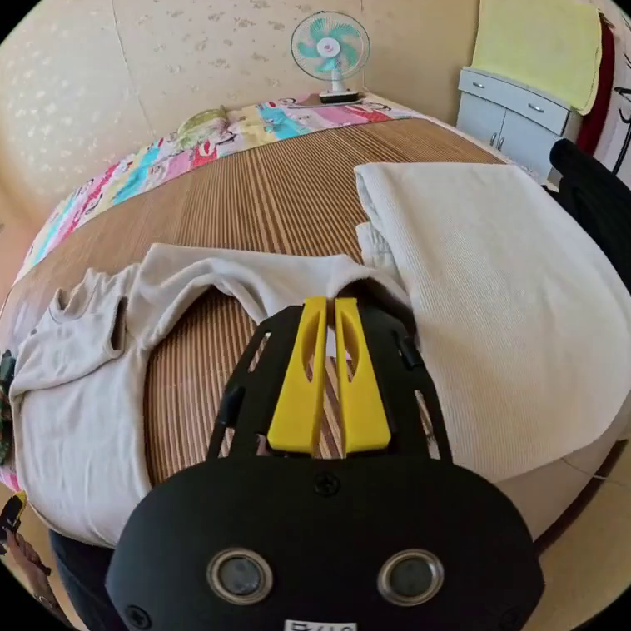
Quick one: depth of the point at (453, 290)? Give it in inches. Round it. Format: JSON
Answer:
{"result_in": 6}
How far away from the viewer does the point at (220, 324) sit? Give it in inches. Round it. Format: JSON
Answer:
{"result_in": 12}
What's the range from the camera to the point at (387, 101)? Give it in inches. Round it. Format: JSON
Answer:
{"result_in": 30}
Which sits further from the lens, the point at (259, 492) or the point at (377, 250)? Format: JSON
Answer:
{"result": "point at (377, 250)"}
